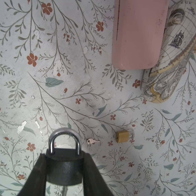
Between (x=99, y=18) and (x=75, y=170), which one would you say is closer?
(x=75, y=170)

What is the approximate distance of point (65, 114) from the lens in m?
0.211

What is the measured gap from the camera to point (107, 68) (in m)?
0.221

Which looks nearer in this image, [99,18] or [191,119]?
[99,18]

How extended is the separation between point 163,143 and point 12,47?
39.8cm

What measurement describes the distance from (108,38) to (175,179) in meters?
0.428

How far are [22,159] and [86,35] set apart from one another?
262mm

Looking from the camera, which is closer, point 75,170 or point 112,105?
point 75,170

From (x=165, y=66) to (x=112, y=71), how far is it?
8.0cm

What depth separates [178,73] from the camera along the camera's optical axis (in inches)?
9.33

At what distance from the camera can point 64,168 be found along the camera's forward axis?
0.258 ft

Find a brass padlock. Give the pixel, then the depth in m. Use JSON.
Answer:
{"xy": [123, 136], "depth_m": 0.269}

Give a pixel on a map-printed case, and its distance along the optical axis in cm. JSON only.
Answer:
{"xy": [169, 59], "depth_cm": 22.0}

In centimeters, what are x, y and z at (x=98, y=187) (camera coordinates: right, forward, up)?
(0.0, 6.4, -4.7)

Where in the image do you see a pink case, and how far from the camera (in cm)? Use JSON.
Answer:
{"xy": [138, 34], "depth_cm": 19.2}

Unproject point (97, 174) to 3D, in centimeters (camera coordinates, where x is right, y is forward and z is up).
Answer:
(-0.1, 7.3, -4.6)

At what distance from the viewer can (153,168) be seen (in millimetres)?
355

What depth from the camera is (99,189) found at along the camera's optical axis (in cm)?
6.3

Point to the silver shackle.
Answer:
(64, 131)

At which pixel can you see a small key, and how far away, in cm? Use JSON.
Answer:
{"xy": [93, 141], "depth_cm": 25.4}

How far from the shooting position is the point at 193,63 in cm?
29.6

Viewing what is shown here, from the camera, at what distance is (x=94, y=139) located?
254mm
